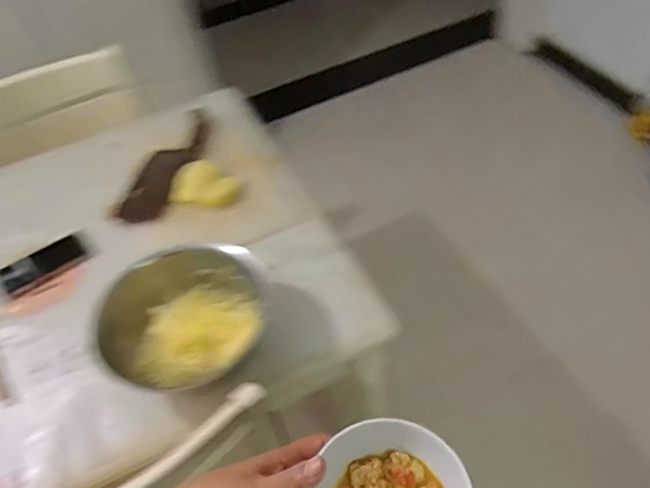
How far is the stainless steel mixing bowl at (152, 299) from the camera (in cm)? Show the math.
Endpoints: (97, 318), (264, 318)
Actual span ≈ 24.5 cm
Apparent span = 264 - 97 = 167 px
Focal length ≈ 520 px
Depth = focal length · actual span / apparent span = 520 · 24.5 / 167 = 76.3 cm
